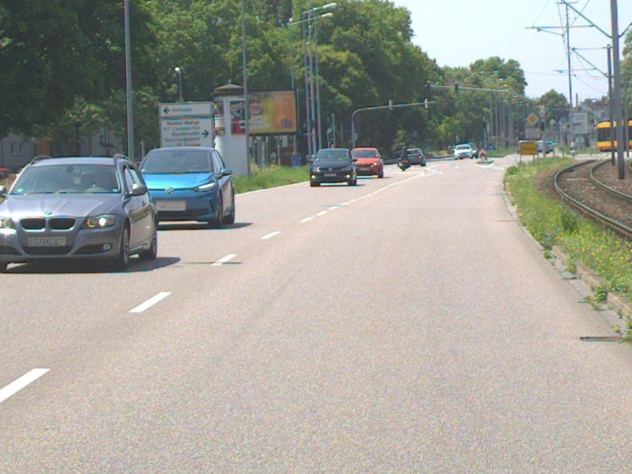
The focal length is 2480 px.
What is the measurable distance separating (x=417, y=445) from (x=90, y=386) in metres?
3.49

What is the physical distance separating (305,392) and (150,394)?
3.12 feet

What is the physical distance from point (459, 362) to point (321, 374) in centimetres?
136

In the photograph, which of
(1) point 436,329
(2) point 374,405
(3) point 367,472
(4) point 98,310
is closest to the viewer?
(3) point 367,472

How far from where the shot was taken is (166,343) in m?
18.8

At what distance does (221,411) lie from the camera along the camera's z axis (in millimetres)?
14090

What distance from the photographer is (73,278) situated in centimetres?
2711

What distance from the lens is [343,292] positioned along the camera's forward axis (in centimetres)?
2475

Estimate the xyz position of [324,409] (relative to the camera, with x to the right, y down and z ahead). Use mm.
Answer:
(52, 983, 14195)

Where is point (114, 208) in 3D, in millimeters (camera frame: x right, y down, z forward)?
(-2553, -366, 31424)

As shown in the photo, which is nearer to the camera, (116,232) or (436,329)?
(436,329)

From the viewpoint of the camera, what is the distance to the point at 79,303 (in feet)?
76.4

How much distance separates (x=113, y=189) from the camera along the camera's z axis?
31528 mm

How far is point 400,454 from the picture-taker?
12157 mm

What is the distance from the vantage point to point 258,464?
11792mm

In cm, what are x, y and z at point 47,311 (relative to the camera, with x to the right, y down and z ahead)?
(-238, 65, 2211)

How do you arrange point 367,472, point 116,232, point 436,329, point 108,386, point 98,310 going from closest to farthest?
1. point 367,472
2. point 108,386
3. point 436,329
4. point 98,310
5. point 116,232

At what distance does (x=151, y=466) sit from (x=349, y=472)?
96 cm

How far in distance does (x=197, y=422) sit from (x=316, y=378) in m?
2.68

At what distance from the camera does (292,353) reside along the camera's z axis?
1800cm

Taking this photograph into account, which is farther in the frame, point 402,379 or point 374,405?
point 402,379

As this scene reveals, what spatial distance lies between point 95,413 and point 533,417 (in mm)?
2476
